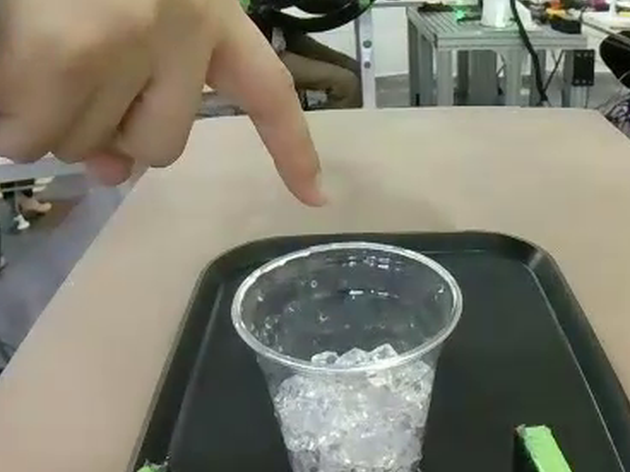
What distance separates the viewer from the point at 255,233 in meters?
0.54

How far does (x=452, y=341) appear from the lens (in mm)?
387

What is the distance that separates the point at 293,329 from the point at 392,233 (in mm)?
234

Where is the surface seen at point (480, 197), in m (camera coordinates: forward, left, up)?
(0.575, -0.157, 0.038)

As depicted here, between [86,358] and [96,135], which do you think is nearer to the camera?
[96,135]

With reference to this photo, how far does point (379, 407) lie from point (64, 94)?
16.0 cm

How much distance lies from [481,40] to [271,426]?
211.5 centimetres

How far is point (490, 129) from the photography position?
75.3 centimetres

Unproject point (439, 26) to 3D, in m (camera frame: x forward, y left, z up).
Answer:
(2.343, -0.485, 0.845)

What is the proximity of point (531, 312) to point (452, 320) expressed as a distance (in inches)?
8.05

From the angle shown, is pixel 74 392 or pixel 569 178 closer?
pixel 74 392

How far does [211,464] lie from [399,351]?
0.392ft

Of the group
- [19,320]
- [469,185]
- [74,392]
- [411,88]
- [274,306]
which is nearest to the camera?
[274,306]

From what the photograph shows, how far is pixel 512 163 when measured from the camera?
647mm

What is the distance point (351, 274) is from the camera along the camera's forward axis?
283 mm

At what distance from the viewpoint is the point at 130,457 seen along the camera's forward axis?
0.32 metres

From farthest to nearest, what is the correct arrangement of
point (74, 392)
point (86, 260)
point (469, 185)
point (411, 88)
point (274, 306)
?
point (411, 88), point (469, 185), point (86, 260), point (74, 392), point (274, 306)

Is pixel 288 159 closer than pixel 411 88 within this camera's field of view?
Yes

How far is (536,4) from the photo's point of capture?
2.55 metres

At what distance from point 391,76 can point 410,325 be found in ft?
11.69

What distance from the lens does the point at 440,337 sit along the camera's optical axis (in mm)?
220

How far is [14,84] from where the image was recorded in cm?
14.7

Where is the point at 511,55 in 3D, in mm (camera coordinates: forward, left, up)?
(2220, -739, 703)
